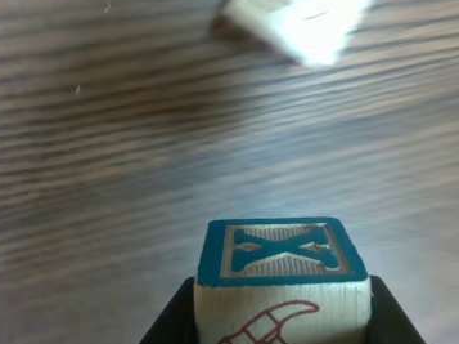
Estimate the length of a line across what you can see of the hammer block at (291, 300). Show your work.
Actual span ≈ 3.1 cm
Endpoints: (194, 300), (369, 300)
Span in pixels = 369 - 194 = 175 px
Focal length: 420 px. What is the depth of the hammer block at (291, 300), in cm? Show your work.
Depth = focal length · actual span / span in pixels = 420 · 3.1 / 175 = 7.4 cm
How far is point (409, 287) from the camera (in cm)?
17.0
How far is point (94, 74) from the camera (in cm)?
12.8
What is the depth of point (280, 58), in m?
0.14
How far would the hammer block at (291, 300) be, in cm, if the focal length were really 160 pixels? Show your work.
Depth = focal length · actual span / span in pixels = 160 · 3.1 / 175 = 2.8 cm
